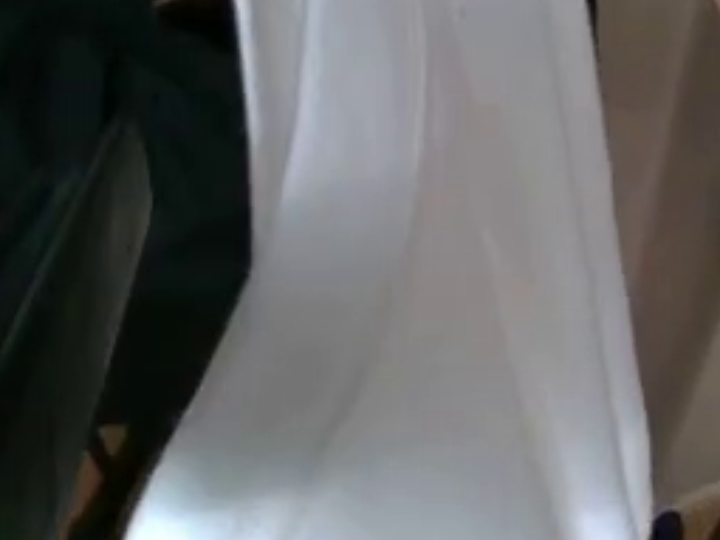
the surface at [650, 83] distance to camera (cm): 82.1
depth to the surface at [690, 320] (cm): 102.4
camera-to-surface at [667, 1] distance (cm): 74.2
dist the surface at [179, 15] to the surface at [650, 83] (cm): 49.9
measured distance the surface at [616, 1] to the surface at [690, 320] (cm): 42.5
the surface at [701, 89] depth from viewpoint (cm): 79.3
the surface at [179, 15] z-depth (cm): 47.8
